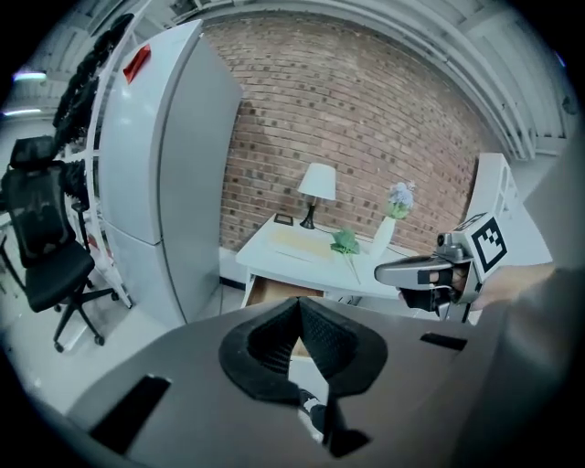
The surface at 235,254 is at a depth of 42.1 inches.
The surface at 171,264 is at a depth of 20.0 inches.
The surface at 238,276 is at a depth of 44.8 inches.
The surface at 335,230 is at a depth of 37.2 inches.
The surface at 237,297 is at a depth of 42.4 inches.
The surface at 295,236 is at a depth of 22.1 inches.
